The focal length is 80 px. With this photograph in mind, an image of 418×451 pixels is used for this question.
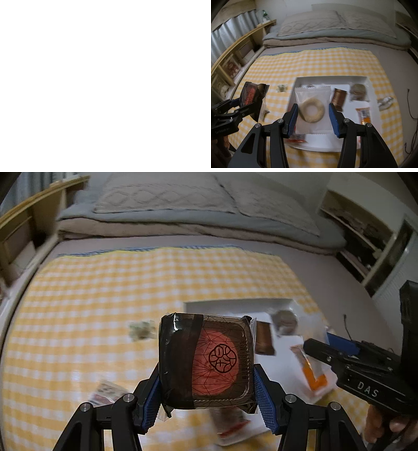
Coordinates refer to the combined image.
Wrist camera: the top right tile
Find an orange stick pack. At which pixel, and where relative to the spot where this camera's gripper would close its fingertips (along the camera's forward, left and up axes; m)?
(364,113), offset (0.087, -0.173, -0.060)

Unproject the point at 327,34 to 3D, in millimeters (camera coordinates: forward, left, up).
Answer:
(602, -133, 455)

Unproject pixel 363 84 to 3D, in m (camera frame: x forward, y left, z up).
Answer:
(0.300, -0.225, 0.004)

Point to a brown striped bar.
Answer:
(339, 99)

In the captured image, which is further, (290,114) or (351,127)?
(290,114)

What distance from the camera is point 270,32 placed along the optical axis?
0.733m

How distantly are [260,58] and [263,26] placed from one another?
0.494 meters

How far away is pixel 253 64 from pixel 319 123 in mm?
711

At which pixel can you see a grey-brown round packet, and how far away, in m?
[358,93], 0.262 m

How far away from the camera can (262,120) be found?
278 millimetres

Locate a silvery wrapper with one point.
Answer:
[385, 101]

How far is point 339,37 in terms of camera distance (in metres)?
0.600

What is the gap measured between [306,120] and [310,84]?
0.823ft

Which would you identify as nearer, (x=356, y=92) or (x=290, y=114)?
(x=290, y=114)

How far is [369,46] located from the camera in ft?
1.717

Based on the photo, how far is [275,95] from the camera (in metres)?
0.358

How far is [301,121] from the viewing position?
105 mm

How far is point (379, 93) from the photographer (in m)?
0.266

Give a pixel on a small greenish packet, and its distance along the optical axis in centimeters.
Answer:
(281, 88), 37.6 centimeters

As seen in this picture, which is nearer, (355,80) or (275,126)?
(275,126)

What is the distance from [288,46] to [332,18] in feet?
1.819

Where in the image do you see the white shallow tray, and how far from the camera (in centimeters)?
(327, 79), 32.9 centimeters

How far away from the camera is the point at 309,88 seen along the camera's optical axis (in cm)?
11.4
